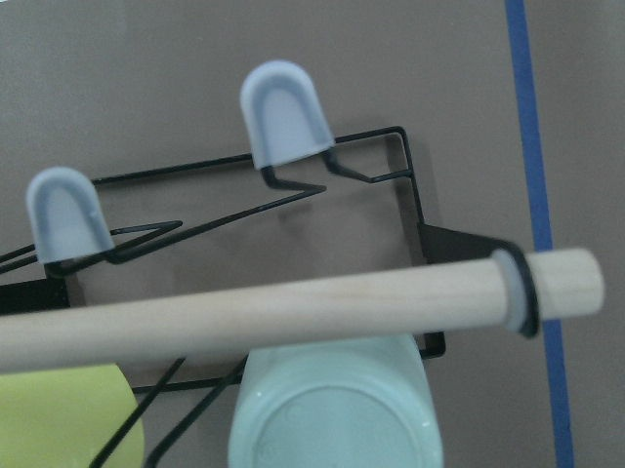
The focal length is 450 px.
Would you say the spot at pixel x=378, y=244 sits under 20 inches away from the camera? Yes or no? Yes
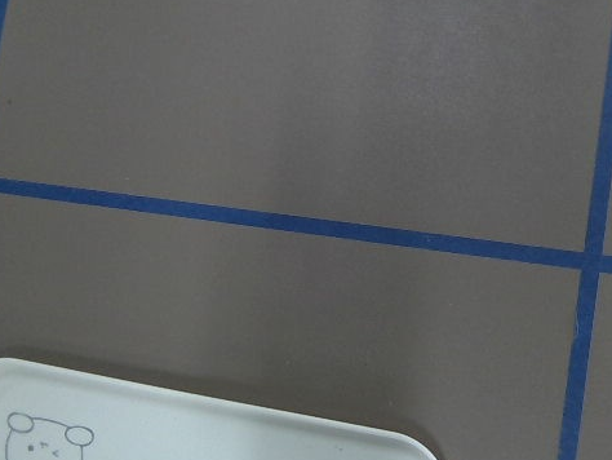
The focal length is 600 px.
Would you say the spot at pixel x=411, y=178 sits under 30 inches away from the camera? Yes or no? Yes
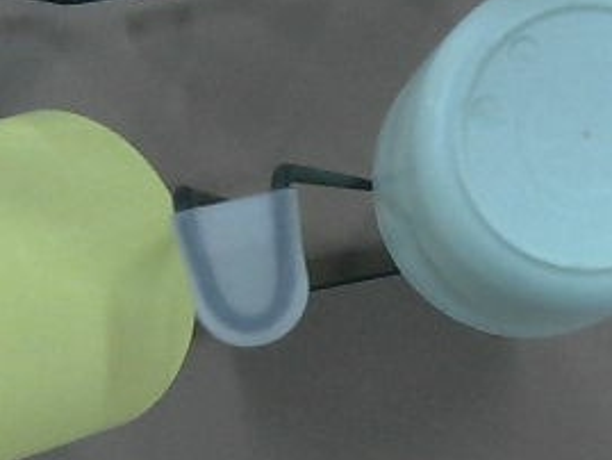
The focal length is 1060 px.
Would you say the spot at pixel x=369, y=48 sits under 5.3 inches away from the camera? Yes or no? No
